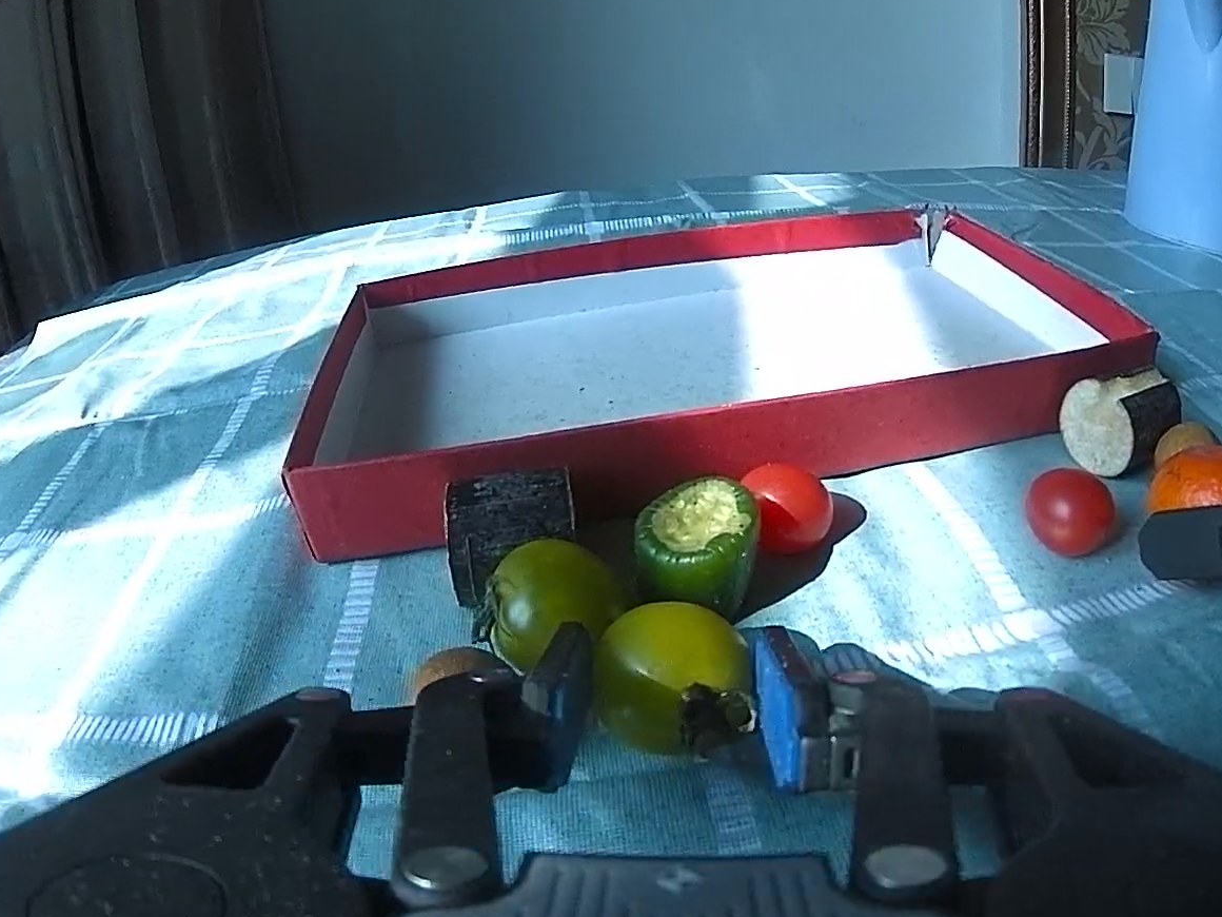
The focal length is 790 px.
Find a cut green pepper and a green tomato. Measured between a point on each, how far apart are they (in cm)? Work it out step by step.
Cut green pepper: pixel (695, 537), depth ≈ 19.2 cm
Green tomato: pixel (666, 646), depth ≈ 14.7 cm
Offset across the image ≈ 1.7 cm
Depth offset = 19.2 − 14.7 = 4.5 cm
Distance = √(offset across the image² + depth offset²) = √(1.7² + 4.5²) = 4.8 cm
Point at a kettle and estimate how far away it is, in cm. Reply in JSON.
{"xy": [1216, 113], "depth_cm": 45.1}
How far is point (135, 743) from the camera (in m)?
0.16
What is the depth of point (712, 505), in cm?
20.1
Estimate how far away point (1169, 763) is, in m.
0.07
